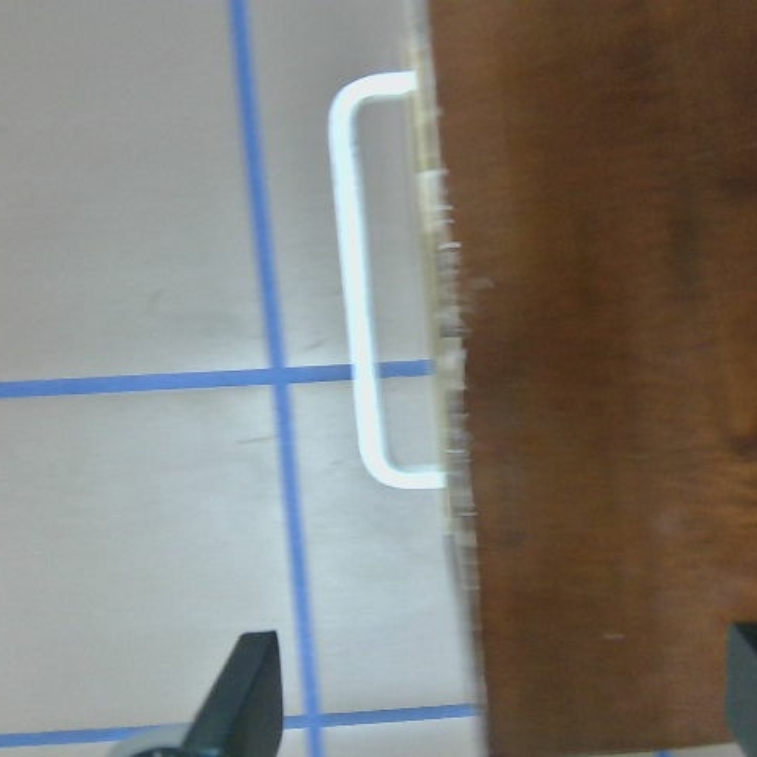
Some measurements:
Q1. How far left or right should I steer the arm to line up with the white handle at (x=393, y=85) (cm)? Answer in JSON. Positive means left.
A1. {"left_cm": 4.1}

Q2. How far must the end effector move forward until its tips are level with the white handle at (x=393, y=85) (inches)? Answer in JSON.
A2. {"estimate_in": 10.7}

